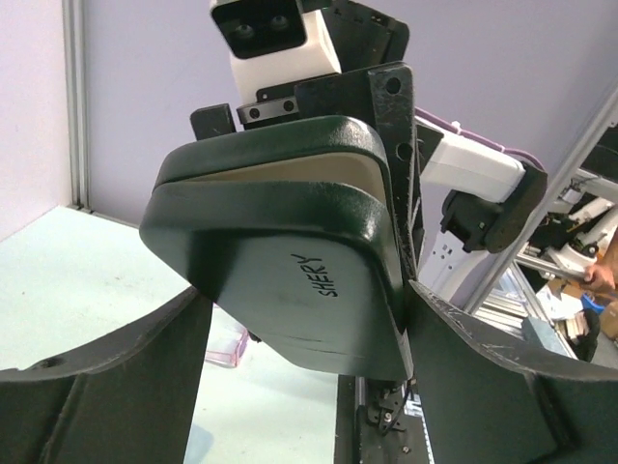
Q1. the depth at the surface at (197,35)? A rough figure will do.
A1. It's about 0.74 m away.

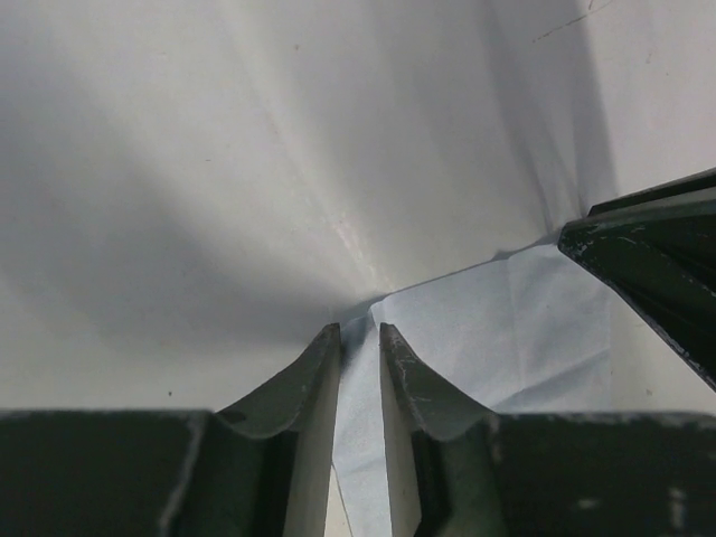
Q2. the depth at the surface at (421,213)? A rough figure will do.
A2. It's about 0.15 m away.

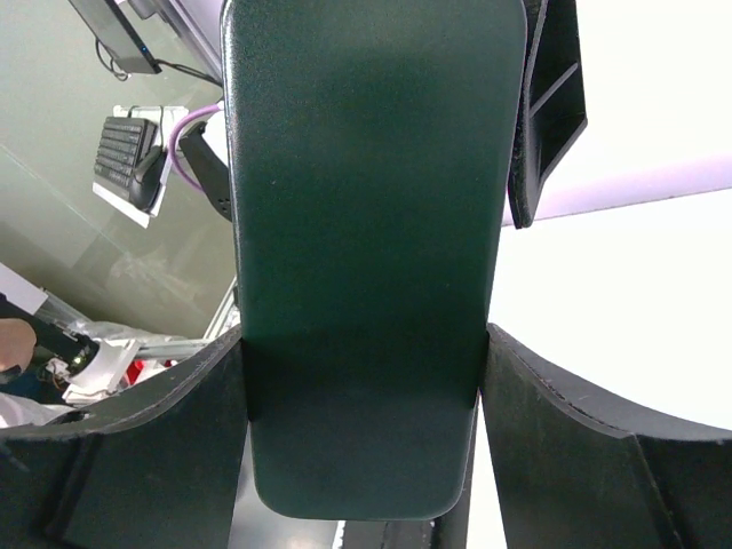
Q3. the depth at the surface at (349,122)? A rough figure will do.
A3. It's about 0.11 m away.

